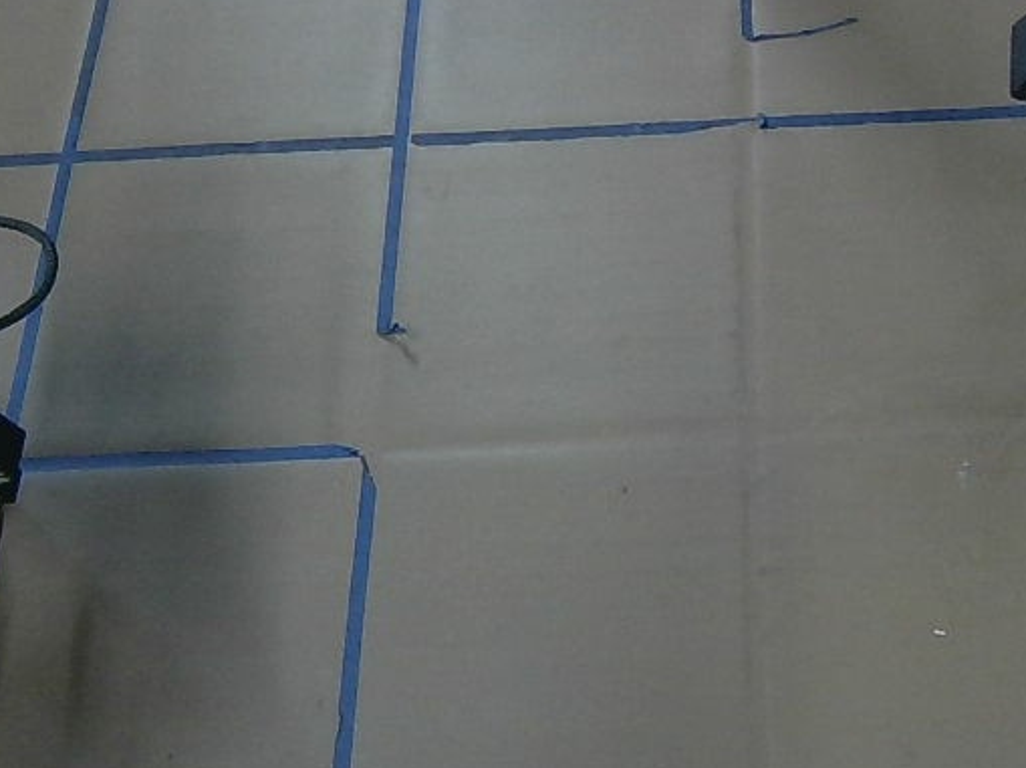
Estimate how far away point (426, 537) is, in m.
0.869
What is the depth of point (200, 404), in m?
0.915
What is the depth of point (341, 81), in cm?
102.5
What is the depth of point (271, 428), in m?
0.907
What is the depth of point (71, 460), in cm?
90.5
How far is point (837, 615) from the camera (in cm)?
83.3
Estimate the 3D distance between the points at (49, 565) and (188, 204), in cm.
27.1
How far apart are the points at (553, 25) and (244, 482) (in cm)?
40.2
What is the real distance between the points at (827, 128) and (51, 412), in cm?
55.2
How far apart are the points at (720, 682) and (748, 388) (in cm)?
19.2
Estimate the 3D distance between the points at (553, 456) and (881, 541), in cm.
21.1
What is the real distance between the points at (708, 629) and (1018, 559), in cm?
19.0
